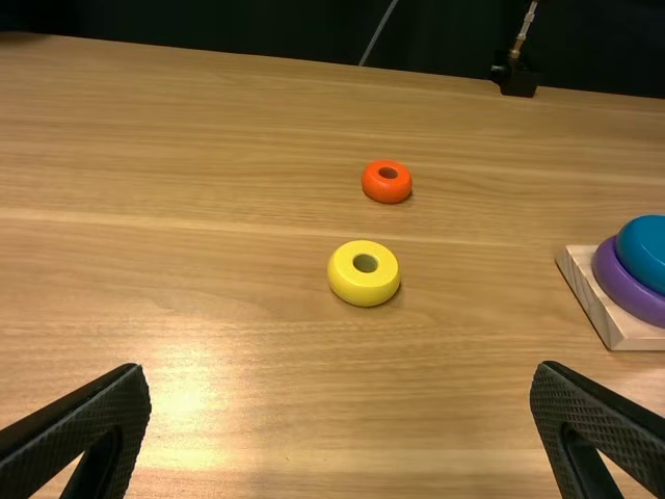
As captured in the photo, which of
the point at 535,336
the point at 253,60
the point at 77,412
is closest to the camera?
the point at 77,412

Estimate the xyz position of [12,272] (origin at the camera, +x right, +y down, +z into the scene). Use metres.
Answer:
(-0.203, 0.016, 0.252)

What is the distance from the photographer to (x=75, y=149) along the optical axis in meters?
0.353

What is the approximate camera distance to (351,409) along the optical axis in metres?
0.214

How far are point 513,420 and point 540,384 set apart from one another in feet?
0.543

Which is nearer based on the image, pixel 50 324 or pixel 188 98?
pixel 50 324

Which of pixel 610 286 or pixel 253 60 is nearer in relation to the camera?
pixel 610 286

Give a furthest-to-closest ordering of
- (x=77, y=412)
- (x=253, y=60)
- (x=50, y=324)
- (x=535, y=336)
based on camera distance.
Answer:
(x=253, y=60)
(x=535, y=336)
(x=50, y=324)
(x=77, y=412)

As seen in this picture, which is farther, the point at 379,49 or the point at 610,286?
the point at 379,49

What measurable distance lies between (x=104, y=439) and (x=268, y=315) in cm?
18.4

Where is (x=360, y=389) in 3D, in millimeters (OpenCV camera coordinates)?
(13, 78, 222)

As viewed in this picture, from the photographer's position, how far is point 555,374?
0.244 feet

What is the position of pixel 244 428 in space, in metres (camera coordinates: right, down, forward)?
(-0.045, 0.090, 0.201)

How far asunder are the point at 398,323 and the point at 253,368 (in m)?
0.094

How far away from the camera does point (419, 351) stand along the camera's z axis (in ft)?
0.800

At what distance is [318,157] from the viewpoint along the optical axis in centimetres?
38.7

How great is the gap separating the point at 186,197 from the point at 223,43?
0.422m

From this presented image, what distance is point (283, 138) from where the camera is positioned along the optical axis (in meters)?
0.404

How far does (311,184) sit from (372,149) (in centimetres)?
9.2

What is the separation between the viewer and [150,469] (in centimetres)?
18.3

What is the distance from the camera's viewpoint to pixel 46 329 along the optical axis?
0.227 m

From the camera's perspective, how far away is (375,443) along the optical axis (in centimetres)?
20.2

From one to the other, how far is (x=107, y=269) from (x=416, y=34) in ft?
1.869
